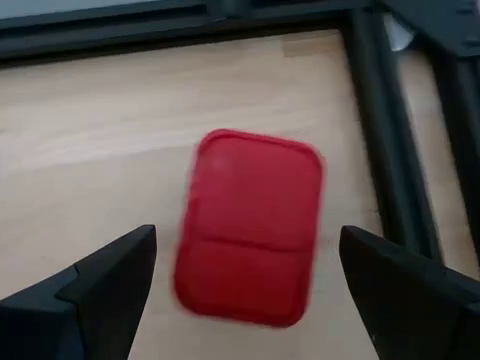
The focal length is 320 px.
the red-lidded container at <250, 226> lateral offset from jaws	right: 0.1 cm
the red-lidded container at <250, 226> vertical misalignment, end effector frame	up: 0.2 cm
